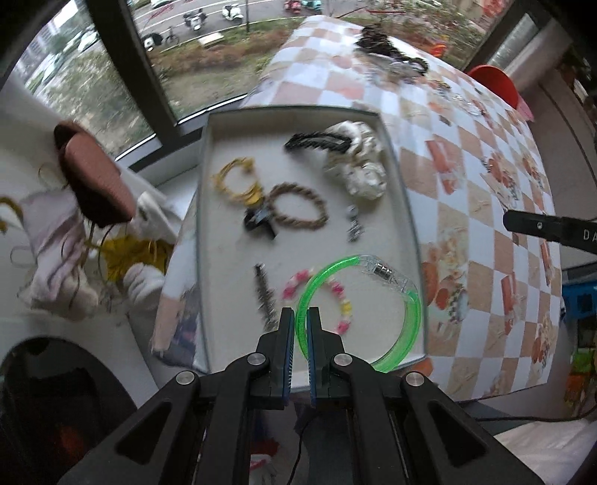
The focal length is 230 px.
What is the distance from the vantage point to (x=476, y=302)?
0.25m

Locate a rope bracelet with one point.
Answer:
[299,205]

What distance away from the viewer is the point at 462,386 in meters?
0.22

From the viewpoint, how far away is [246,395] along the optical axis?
61 millimetres

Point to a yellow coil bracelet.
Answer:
[237, 183]

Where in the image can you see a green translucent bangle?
[410, 317]

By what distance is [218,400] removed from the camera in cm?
5.7

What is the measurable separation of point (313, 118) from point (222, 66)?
1479 millimetres

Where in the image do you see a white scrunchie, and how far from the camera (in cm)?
(355, 160), 23.1 cm

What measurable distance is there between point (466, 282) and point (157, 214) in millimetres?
747

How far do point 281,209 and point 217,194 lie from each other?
0.239 ft

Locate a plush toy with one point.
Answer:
(86, 209)

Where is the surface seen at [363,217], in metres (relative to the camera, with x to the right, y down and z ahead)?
(0.070, -0.042, 0.245)

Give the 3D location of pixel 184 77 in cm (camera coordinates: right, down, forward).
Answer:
(-79.8, -121.6, 106.5)

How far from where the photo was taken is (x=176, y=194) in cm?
83.4

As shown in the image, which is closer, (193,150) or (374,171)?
(374,171)

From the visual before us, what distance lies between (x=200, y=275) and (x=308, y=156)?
0.17 m

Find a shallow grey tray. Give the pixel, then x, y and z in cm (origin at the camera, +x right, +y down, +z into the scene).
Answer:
(209,194), at (-9.9, -6.6, 23.0)

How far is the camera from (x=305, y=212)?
237 millimetres

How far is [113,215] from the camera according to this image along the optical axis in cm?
35.1

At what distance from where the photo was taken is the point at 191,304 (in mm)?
215

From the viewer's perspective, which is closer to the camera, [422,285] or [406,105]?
[422,285]

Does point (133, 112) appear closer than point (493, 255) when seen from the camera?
No
